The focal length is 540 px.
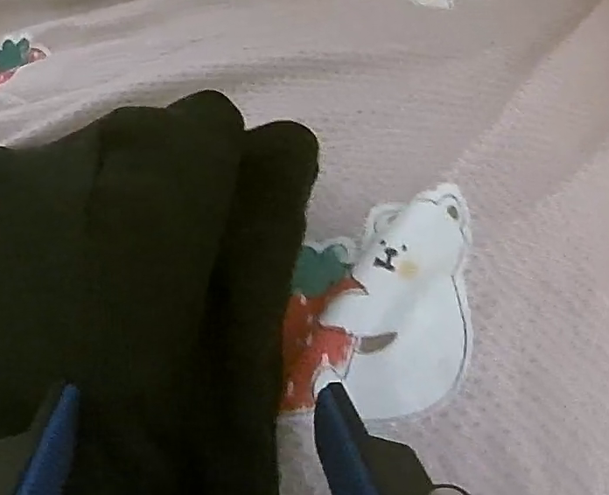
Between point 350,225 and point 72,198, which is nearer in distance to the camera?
point 72,198

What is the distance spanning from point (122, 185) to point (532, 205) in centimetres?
14.6

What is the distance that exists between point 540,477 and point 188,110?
0.161 metres

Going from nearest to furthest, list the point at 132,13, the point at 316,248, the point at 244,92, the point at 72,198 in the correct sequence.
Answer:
the point at 72,198
the point at 316,248
the point at 244,92
the point at 132,13

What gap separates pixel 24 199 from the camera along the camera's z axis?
0.155 meters

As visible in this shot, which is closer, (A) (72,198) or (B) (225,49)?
(A) (72,198)

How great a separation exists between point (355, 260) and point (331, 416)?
0.300 ft

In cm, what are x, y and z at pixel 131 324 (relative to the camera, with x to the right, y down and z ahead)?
(-4.5, 2.0, 13.4)

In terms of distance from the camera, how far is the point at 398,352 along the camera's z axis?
16.7cm

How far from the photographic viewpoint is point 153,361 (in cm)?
13.3

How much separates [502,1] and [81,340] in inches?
11.30

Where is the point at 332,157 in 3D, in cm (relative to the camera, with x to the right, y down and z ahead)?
(1.2, -3.7, 22.3)

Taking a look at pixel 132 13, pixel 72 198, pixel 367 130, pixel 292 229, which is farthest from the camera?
pixel 132 13

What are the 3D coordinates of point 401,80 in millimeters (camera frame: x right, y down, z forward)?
(48, -79, 247)

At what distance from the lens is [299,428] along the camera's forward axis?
0.154 meters

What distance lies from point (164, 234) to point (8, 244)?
0.156ft

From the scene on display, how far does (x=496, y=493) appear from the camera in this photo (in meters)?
0.133

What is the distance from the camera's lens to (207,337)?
0.149 m

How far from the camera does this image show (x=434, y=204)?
19.9 centimetres

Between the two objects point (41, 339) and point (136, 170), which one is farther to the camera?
point (136, 170)

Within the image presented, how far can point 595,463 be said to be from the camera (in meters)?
0.131

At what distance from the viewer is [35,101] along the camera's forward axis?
0.909ft

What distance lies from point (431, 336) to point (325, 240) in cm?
5.6
